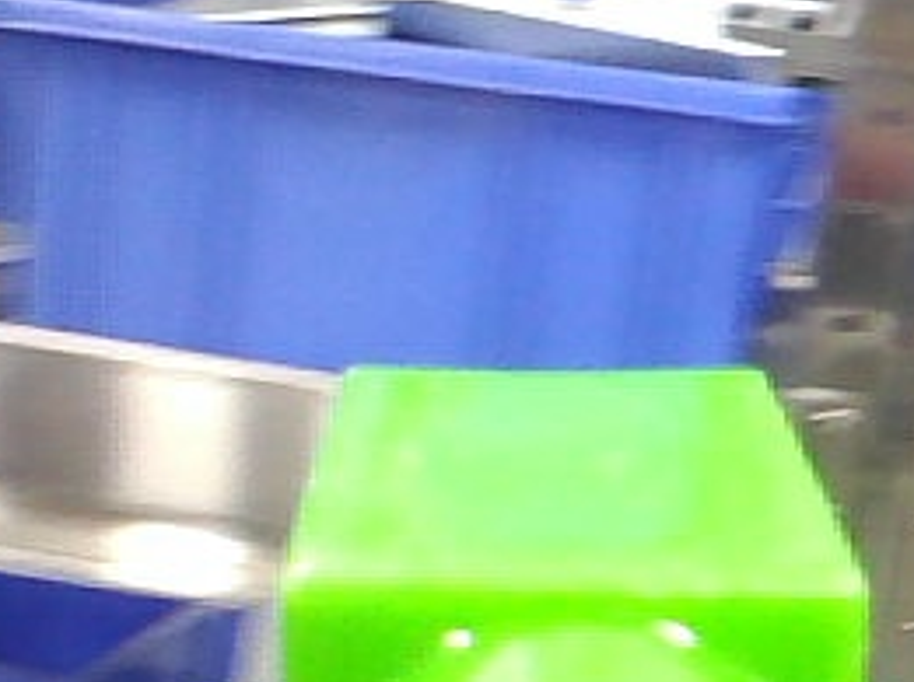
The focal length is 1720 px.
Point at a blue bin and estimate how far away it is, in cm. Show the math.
Pixel: (267, 194)
Edges: (40, 167), (777, 253)
Size in the image = √((777 - 40)² + (253 - 167)²) = 742 px
True size ≈ 34.4 cm
Depth = focal length · true size / size in the image = 1720 · 34.4 / 742 = 79.7 cm
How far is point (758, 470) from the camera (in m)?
0.11
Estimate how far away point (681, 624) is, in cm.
9.1
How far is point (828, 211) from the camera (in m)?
0.76
